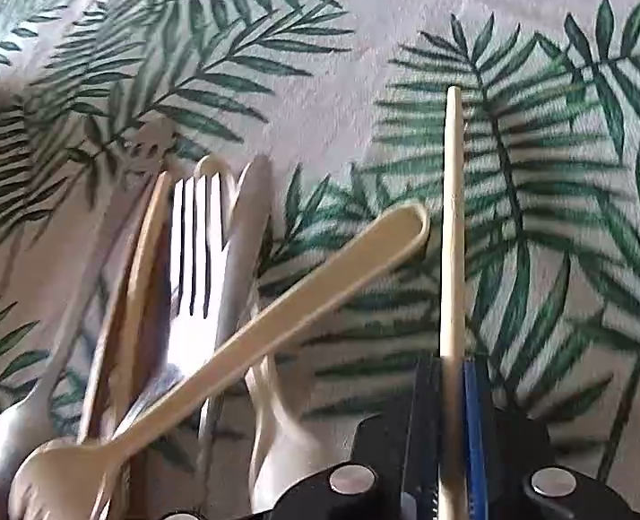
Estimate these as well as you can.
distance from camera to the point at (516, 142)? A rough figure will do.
approximately 6 in
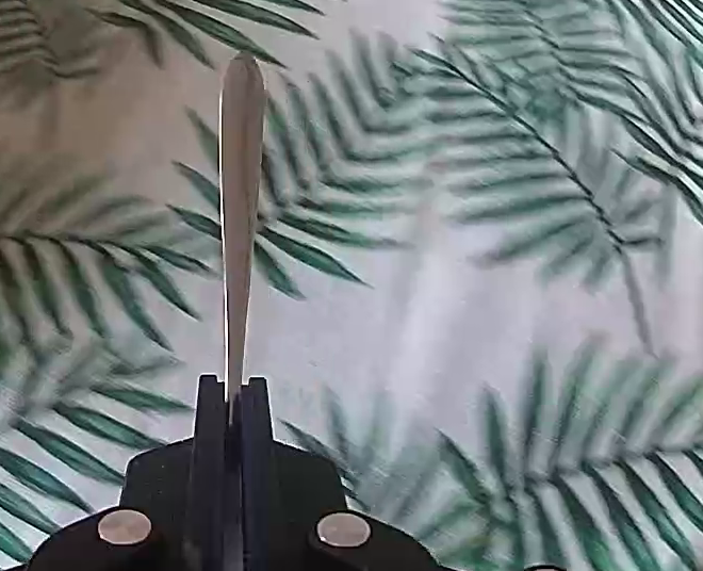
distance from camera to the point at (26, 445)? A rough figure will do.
approximately 7 in
